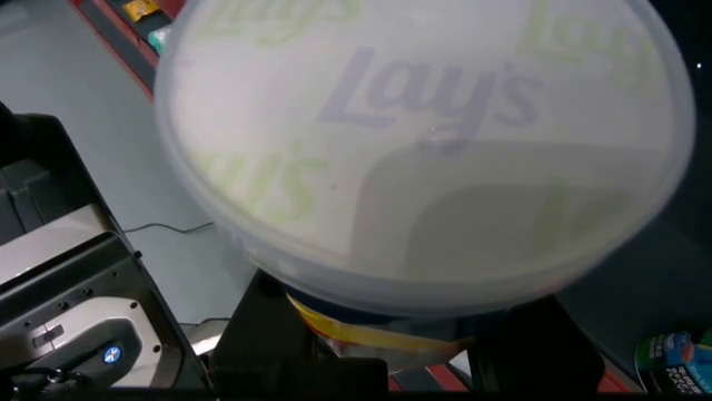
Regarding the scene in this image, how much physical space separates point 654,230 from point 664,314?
73 millimetres

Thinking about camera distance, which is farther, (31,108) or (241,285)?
(31,108)

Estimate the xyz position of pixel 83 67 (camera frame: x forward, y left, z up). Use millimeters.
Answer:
(1673, 1237, 620)

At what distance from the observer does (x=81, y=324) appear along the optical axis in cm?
37.1

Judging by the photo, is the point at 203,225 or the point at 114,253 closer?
the point at 114,253

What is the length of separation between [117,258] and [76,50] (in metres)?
1.848

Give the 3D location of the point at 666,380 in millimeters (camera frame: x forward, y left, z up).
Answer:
(235, -201, -114)

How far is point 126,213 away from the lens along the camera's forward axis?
4.486ft

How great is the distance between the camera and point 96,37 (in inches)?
68.98

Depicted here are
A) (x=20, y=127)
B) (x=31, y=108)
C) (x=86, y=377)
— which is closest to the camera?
(x=86, y=377)

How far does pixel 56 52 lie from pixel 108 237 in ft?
6.186

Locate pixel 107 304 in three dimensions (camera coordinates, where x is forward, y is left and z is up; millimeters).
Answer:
(380, 256, -106)

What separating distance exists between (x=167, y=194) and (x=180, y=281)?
352 millimetres

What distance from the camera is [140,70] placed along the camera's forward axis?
1.530 metres

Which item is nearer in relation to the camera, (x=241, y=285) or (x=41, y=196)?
(x=41, y=196)

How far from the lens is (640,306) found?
10.77 inches

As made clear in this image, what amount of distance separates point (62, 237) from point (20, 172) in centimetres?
11.4

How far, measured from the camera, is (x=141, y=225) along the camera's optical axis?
1338 mm

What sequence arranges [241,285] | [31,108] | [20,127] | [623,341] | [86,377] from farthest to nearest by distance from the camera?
[31,108], [241,285], [20,127], [86,377], [623,341]

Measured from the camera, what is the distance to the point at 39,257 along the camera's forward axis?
39.0 centimetres

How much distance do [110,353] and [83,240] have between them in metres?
0.130

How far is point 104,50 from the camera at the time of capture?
1.712 m

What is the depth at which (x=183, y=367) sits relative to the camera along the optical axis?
358 mm
